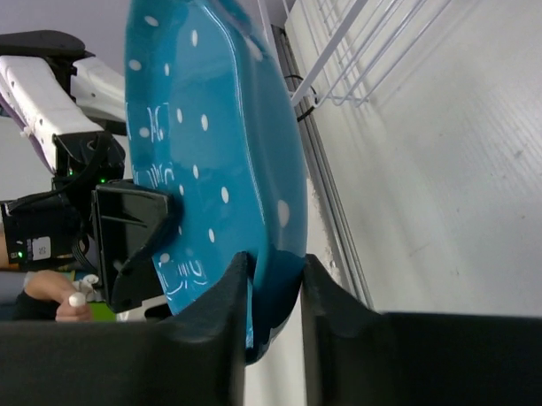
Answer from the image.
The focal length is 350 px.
Between pixel [112, 228] and pixel [89, 232], the one lying at greater depth is pixel [89, 232].
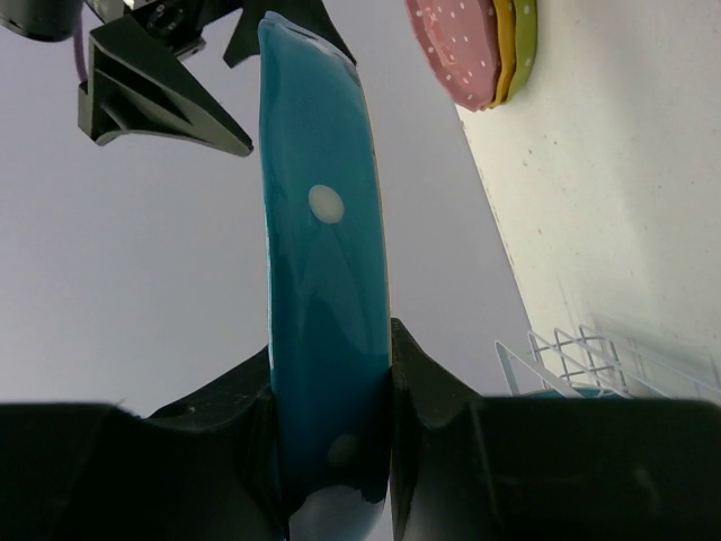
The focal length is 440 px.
Between pixel [419, 142] and pixel [549, 240], the one lying at greater depth is pixel [419, 142].
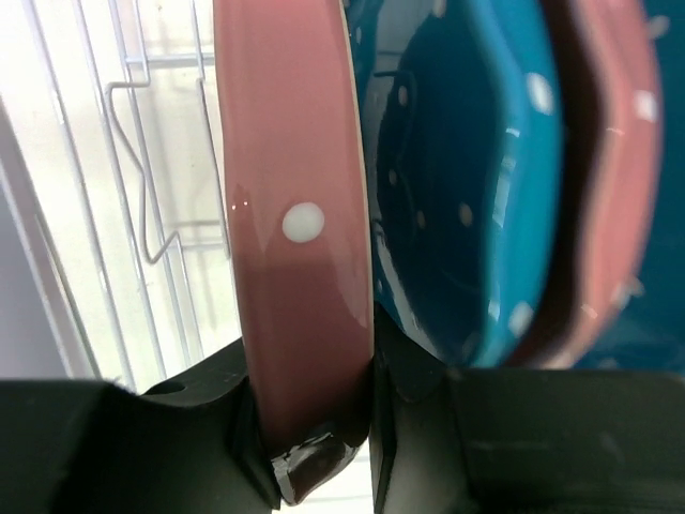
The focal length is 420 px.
Between pixel [549, 49] and pixel [137, 278], the one lying at greater depth is pixel [137, 278].
